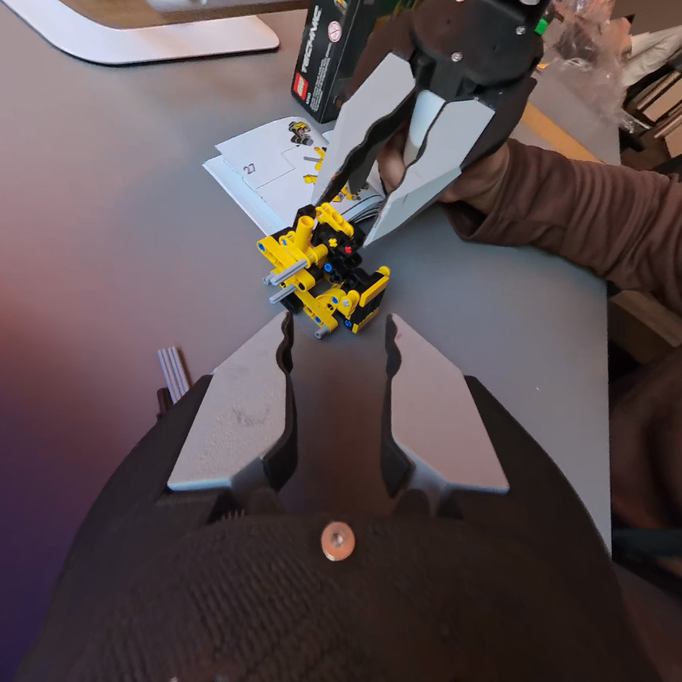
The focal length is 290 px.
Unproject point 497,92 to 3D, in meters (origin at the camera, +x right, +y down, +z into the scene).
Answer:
(0.087, -0.138, 0.159)

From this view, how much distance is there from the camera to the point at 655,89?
226.1 cm

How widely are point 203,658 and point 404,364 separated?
78 millimetres

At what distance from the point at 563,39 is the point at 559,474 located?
45.85 inches

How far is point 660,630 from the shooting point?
17.5cm

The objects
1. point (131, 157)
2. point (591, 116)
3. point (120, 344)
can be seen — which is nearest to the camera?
point (120, 344)

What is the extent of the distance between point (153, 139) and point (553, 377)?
0.37 meters

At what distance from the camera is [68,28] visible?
21.3 centimetres

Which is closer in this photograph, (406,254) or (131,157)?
(131,157)

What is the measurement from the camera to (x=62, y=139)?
0.18 meters

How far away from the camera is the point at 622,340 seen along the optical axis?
40.4cm

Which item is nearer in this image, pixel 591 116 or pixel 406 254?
pixel 406 254

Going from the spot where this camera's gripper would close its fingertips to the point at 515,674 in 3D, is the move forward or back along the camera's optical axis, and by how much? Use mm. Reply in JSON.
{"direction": "back", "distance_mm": 115}

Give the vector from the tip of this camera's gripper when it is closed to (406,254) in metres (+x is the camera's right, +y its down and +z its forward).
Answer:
(0.058, -0.061, 0.098)

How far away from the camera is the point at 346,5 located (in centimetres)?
21.5

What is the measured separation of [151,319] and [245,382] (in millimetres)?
96

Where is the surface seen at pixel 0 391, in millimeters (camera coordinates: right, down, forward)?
(-140, 21, 117)

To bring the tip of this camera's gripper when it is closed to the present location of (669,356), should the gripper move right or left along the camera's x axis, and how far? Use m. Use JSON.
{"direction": "right", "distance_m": 0.320}

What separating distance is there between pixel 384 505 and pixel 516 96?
235 millimetres

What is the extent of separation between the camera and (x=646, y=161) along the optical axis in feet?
11.00

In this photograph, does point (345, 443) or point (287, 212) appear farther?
point (287, 212)

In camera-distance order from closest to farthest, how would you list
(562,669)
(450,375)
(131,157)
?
(562,669) → (450,375) → (131,157)

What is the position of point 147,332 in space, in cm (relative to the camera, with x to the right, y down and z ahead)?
(-9.9, -0.4, 14.7)

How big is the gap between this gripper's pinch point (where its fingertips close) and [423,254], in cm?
14.3

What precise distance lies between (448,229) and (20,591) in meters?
0.35

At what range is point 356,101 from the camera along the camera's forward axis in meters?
0.16

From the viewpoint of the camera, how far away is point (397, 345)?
0.11 meters
